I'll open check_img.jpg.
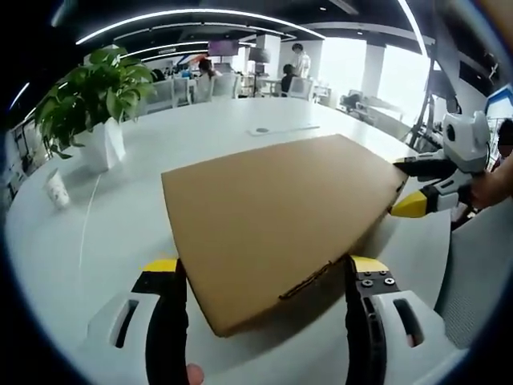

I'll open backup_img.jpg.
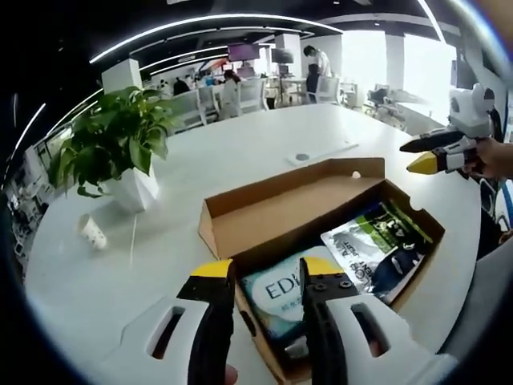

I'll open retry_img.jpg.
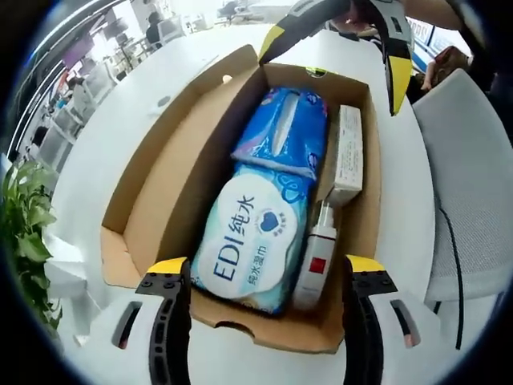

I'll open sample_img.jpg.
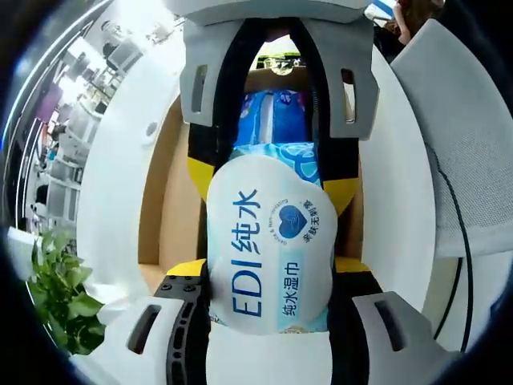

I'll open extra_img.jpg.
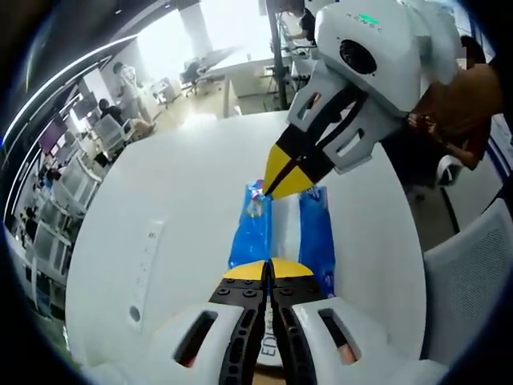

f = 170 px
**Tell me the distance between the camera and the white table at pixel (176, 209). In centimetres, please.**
37.9 cm

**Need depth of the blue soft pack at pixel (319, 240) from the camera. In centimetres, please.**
13.6 cm

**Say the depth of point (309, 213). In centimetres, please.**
14.8 cm

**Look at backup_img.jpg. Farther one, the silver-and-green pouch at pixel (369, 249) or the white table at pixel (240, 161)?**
the white table

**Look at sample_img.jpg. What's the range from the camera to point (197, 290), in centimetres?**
6.4 cm

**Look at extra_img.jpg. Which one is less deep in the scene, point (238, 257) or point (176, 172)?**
point (238, 257)

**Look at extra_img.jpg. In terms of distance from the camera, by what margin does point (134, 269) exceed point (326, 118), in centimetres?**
16.5 cm

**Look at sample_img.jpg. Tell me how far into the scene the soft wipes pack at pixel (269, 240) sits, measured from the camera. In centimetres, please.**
8.4 cm

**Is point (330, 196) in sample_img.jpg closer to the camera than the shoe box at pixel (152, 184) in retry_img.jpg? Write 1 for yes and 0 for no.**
1

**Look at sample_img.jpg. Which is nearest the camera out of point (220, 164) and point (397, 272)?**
point (220, 164)

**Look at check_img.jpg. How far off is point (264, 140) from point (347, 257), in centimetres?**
40.0 cm

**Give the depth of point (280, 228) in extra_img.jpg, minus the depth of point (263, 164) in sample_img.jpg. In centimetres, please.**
5.0 cm

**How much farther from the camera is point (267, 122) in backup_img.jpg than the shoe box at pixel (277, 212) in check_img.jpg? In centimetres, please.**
64.7 cm

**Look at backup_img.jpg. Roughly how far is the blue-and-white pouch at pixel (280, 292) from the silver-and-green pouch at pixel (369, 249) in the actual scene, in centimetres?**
12.8 cm

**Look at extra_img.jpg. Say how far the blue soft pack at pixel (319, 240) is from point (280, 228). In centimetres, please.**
3.6 cm

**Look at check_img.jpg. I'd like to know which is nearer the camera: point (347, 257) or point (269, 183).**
point (347, 257)

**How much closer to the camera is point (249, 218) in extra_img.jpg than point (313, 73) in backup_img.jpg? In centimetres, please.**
227.0 cm

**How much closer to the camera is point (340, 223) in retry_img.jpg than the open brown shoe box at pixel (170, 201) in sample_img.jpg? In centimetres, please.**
7.9 cm

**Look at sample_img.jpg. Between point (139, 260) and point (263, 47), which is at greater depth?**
point (263, 47)

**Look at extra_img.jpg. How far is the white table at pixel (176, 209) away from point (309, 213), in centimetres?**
34.7 cm

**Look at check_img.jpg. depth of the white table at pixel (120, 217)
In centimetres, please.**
20.6 cm

